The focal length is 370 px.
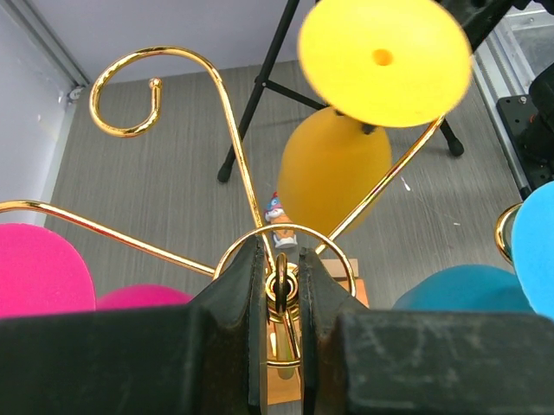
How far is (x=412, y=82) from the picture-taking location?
15.0cm

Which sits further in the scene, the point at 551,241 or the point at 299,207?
the point at 299,207

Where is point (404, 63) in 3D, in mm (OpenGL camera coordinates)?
(54, 61, -154)

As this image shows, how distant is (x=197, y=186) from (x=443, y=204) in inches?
14.29

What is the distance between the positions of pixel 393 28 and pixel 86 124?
65.4cm

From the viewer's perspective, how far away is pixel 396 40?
0.159 meters

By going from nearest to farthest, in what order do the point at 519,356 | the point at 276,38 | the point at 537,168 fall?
the point at 519,356, the point at 276,38, the point at 537,168

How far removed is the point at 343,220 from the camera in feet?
0.815

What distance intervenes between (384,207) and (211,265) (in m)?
0.253

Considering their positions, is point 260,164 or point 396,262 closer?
point 396,262

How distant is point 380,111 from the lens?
0.144 metres

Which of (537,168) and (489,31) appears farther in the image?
(537,168)

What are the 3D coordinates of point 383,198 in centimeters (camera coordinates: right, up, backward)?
(15.2, 1.3, -52.9)

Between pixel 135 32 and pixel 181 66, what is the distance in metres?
0.093

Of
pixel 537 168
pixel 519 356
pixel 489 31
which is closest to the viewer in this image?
pixel 519 356

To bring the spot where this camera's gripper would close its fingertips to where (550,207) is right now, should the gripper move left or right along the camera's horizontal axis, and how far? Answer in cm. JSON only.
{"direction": "right", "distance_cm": 9.7}

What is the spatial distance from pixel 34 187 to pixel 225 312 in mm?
663

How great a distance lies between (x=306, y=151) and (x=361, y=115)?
97mm

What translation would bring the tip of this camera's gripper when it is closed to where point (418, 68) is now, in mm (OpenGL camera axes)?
(55, 77, -4)

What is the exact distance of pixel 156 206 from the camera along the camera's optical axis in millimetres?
577

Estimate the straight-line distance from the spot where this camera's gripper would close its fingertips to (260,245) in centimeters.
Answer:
1.4

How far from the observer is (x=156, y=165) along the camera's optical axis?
614 millimetres

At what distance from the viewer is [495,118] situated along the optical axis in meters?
0.562

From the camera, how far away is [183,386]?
3.3 cm

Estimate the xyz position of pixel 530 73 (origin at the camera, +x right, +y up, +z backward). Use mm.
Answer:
(417, 220, -590)

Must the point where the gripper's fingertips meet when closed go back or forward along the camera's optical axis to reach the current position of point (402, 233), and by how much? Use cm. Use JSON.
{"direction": "forward", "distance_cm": 35.2}

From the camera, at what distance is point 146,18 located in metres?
0.653
